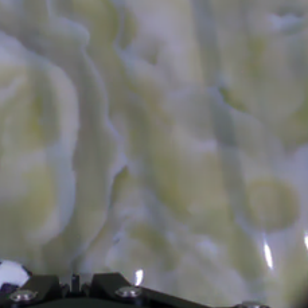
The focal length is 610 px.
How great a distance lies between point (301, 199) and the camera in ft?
0.973

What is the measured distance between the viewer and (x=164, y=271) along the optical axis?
0.953ft

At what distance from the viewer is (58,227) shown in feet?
0.922

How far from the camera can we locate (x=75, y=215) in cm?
28.2

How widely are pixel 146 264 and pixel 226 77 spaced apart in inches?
3.74

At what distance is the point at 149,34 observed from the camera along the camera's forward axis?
0.279 metres

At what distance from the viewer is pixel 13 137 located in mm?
274

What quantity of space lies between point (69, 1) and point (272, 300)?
0.554ft

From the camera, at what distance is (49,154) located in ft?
0.909

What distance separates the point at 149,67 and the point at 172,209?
0.067 m

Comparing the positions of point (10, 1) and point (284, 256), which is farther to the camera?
point (284, 256)

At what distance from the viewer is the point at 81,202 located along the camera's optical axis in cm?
28.2

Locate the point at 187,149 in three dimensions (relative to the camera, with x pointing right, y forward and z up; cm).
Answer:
(1.6, 28.7, 0.2)

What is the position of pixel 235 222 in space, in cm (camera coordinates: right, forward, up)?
(3.8, 29.3, -3.2)

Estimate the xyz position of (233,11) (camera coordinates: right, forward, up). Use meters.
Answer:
(0.036, 0.284, 0.066)

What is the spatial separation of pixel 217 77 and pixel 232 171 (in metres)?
0.044

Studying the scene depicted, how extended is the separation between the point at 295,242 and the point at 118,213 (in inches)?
3.31

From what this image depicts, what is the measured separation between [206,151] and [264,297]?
2.94 inches

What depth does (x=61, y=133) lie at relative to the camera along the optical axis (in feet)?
0.909

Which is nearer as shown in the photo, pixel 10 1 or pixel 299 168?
pixel 10 1

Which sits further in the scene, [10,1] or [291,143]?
[291,143]
